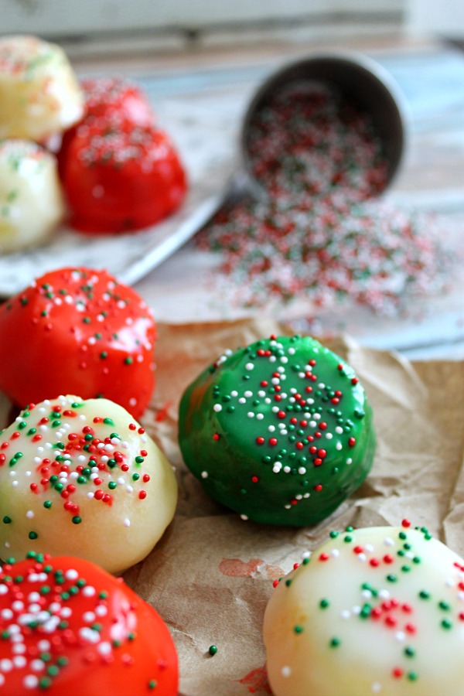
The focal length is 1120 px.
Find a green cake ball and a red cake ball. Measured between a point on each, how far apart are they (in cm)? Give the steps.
Green cake ball: at (278, 431), depth ≈ 26.4 cm
Red cake ball: at (119, 176), depth ≈ 34.8 cm
Difference across the image ≈ 8.6 cm
Depth difference = 34.8 − 26.4 = 8.4 cm
Straight-line distance = √(difference across the image² + depth difference²) = √(8.6² + 8.4²) = 12.0 cm
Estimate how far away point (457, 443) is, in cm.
28.9
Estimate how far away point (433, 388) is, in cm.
30.2
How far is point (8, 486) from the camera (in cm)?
25.4
